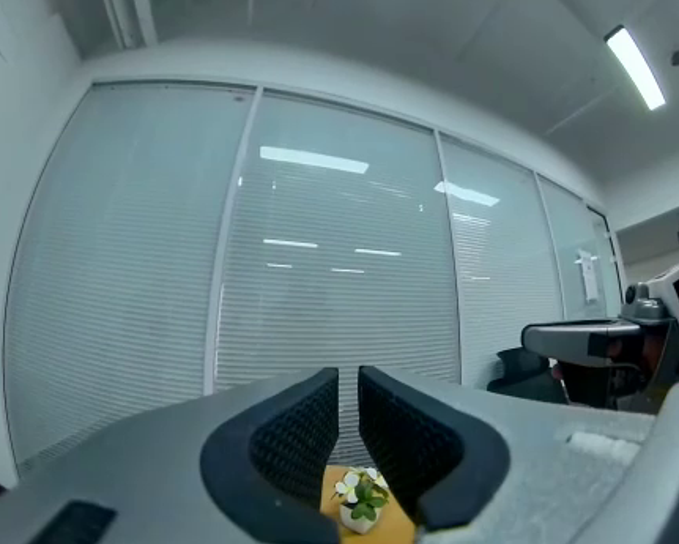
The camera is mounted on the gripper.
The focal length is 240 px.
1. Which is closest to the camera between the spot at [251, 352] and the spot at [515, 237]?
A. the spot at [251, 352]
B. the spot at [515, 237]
A.
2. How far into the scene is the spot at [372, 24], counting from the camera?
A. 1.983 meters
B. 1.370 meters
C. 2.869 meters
B.
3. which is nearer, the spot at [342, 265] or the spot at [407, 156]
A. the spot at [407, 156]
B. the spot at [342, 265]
B.
